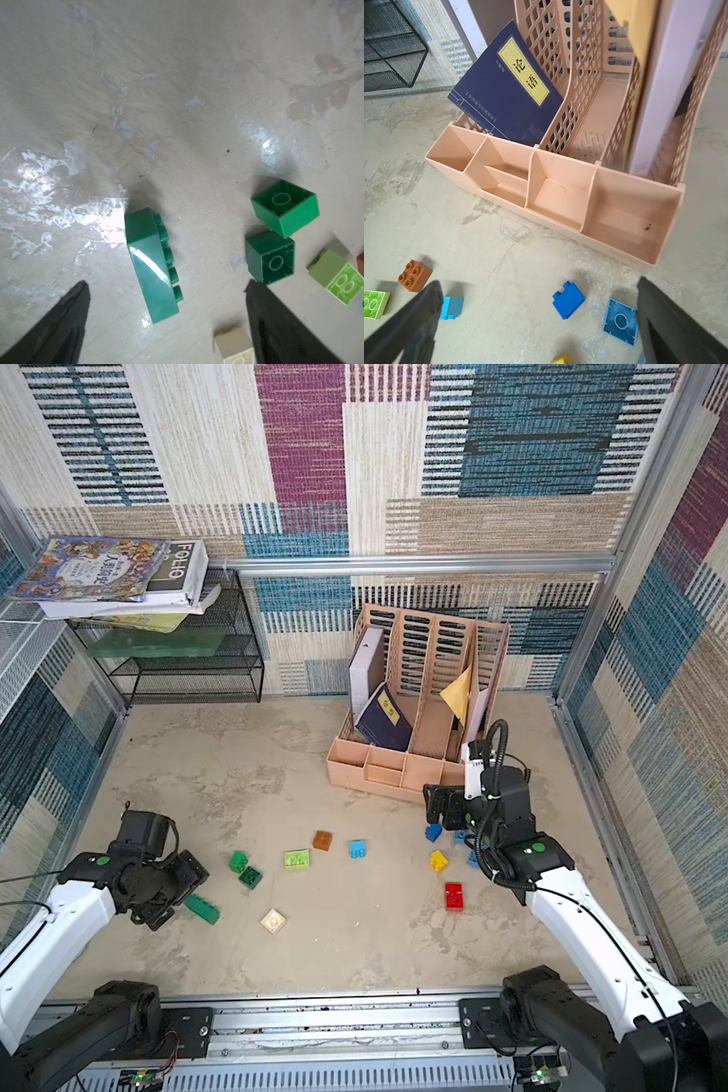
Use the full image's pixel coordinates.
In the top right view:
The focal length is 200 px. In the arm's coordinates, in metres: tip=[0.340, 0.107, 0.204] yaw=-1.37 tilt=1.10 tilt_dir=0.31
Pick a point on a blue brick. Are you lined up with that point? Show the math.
Blue brick: at (568, 299)
Spot straight below the gripper: (573, 322)
Gap right in the picture ≈ -0.002 m
Gap up in the picture ≈ 0.019 m
Picture right, in the arm's axes = (cos(yaw), sin(yaw)) = (cos(-1.37), sin(-1.37)) = (0.199, -0.980)
Picture up, in the arm's axes = (-sin(yaw), cos(yaw)) = (0.980, 0.199)
Move = gap right · picture right + gap up · picture up = -0.002 · (0.199, -0.980) + 0.019 · (0.980, 0.199) = (0.018, 0.006) m
Target = tip + move = (0.340, 0.107) + (0.018, 0.006) = (0.358, 0.113) m
Distance to move = √(0.018² + 0.006²) = 0.019 m
Lined up (within 0.02 m)? 0.019 < 0.02, so yes
